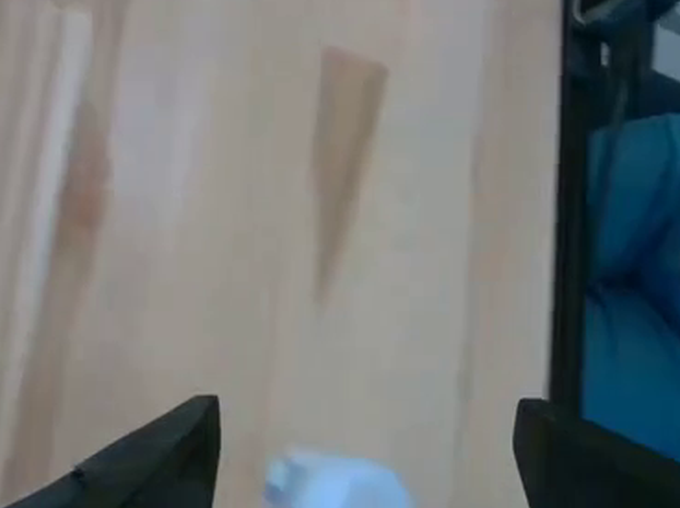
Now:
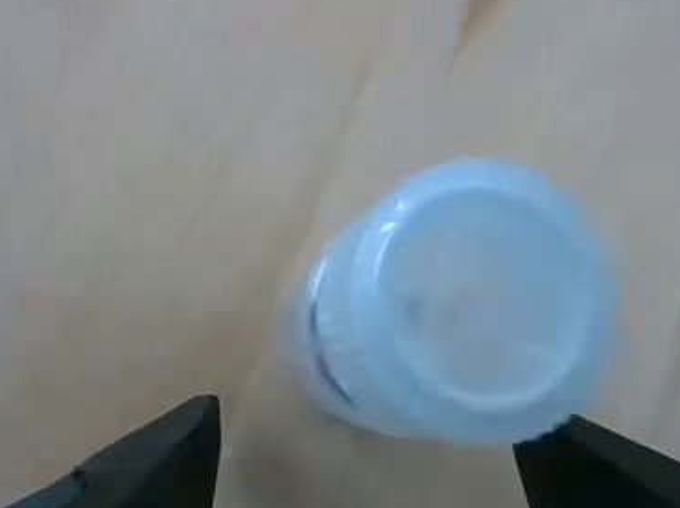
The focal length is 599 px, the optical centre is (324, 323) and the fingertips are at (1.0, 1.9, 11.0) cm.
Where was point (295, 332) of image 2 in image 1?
[277, 503]
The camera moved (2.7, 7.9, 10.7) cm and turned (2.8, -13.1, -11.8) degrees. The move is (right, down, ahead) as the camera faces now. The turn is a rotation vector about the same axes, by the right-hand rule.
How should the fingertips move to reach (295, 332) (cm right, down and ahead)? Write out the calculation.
Same point in image 1: (277, 503)
Lens distortion: small
With the camera's turn undone = (277, 503) rotated by (-2.8, 13.1, 11.8) degrees = (374, 536)
Shift in y = 536 − 332 = 204 px
Pixels from centre = 536 − 323 = 213 px
Depth = (focal length × move down − pixels from centre × move ahead) ÷ shift = (599 × 7.9 − 213 × 10.7) ÷ 204 = (4732.1 − 2279.1) ÷ 204 = 2453 ÷ 204 = 12.0 cm
Right of the camera = (x − centre x) × depth ÷ focal length = (295 − 324) × 12.0 ÷ 599 = -0.6 cm
Down from the camera = (y − centre y) × depth ÷ focal length = (332 − 323) × 12.0 ÷ 599 = 0.2 cm
From the fingertips = (right, down, depth) − fingertips = (-0.6, 0.2, 12.0) − (1.0, 1.9, 11.0) = (-1.6, -1.7, 1.0) cm
Would the fingertips close on that exact spot? no
